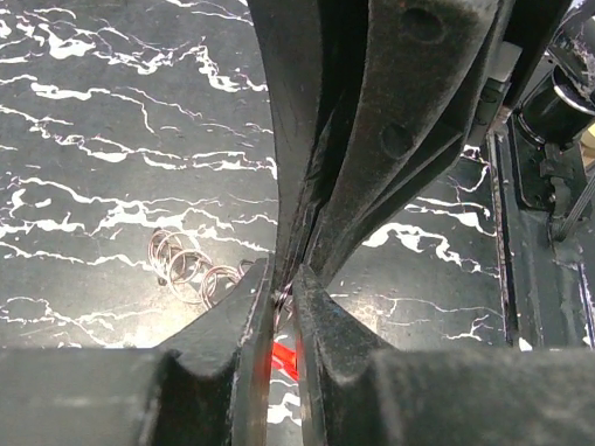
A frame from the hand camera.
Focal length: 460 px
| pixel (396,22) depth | 0.084 m |
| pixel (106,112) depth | 0.396 m |
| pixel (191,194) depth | 0.375 m |
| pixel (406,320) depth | 0.357 m |
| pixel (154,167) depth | 0.380 m |
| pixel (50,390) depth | 0.032 m |
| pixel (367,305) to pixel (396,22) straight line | 0.293 m |
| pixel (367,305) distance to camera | 0.357 m |
